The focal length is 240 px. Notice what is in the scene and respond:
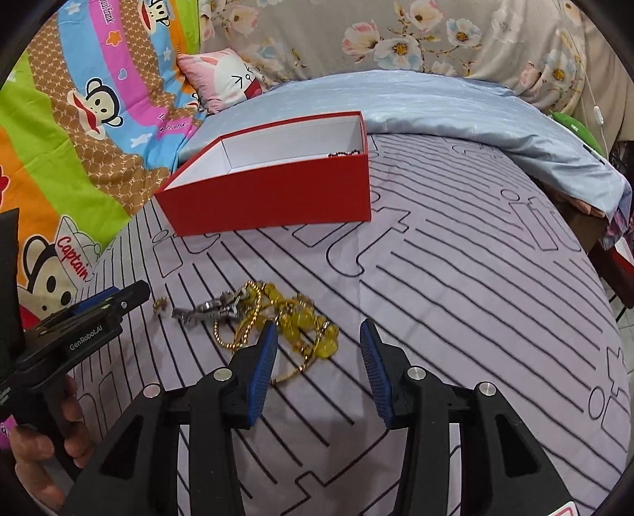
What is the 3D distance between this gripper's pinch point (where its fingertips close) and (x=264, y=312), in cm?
5.2

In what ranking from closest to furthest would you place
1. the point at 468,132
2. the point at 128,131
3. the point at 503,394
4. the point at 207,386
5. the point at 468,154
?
1. the point at 207,386
2. the point at 503,394
3. the point at 468,154
4. the point at 468,132
5. the point at 128,131

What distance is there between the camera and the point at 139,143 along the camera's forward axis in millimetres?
436

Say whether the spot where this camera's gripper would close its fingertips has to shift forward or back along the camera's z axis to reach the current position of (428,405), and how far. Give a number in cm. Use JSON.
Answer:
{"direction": "back", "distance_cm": 6.9}

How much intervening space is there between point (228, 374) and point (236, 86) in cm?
111.5

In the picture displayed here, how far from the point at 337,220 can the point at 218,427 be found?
0.197m

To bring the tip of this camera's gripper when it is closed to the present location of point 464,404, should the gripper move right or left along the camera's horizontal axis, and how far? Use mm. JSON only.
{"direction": "right", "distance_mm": 49}

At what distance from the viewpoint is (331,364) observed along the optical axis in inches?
5.48

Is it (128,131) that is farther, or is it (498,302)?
(128,131)

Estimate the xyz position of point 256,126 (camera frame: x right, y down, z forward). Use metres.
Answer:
(-0.096, -0.215, 0.325)

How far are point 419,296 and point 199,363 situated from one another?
0.533 ft

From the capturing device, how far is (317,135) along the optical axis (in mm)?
326

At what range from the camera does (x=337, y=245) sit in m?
0.207

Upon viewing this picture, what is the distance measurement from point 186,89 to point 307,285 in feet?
3.349

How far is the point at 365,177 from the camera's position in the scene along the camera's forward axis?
7.37 inches

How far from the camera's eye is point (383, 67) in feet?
2.695

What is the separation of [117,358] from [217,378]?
0.587 ft

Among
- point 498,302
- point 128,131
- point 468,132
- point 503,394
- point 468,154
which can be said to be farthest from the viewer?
point 128,131

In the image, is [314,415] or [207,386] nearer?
[207,386]

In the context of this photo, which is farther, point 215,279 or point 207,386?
point 215,279

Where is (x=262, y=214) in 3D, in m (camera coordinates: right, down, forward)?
(-0.053, -0.050, 0.227)

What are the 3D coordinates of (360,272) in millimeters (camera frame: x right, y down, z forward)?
(31, 4, 182)

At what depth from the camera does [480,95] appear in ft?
1.958

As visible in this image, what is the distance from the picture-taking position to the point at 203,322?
0.176 meters

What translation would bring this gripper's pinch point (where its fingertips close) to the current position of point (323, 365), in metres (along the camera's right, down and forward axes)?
(0.002, 0.023, 0.010)

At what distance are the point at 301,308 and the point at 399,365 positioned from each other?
0.084m

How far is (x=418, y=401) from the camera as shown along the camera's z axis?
0.063m
